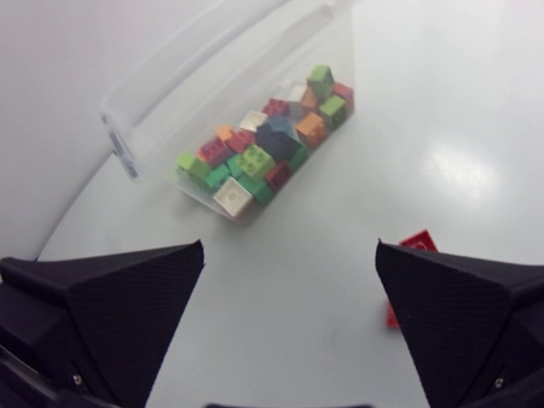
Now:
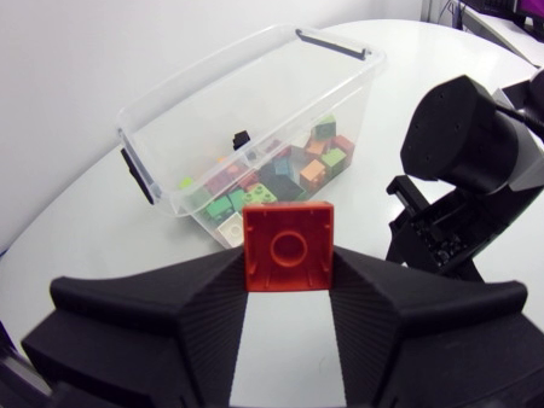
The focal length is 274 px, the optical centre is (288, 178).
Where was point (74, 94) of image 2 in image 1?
[76, 96]
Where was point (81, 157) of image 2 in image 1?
[95, 153]
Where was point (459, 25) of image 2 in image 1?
out of view
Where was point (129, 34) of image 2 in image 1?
[118, 28]
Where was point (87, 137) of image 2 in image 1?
[97, 133]
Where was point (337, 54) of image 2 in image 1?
out of view
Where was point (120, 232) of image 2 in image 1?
[134, 216]
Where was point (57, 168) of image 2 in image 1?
[73, 168]
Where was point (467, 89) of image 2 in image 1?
moved
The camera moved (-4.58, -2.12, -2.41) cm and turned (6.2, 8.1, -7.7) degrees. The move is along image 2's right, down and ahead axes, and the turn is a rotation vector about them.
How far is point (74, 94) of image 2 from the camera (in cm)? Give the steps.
Match in image 1: (76, 96)
Lens distortion: too large to triangulate
Depth ≈ 39.7 cm
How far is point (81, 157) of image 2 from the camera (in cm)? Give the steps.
Match in image 1: (95, 153)
Lens distortion: too large to triangulate
Depth ≈ 47.1 cm
